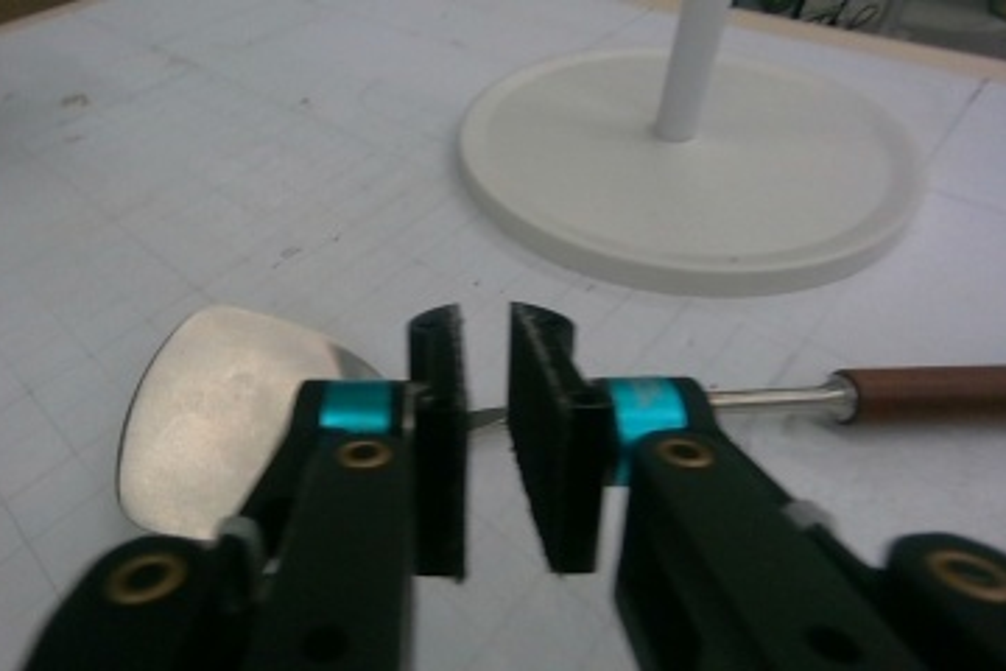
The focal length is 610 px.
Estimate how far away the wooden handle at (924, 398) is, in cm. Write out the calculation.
Real size ≈ 1.6 cm
Edge pixels: (924, 367), (924, 420)
Size in the image = 420 - 367 = 53 px
Depth = focal length × real size / size in the image = 610 × 1.6 / 53 = 18.4 cm
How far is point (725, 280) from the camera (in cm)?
22.6
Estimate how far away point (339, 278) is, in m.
0.252
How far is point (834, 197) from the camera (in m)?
0.251
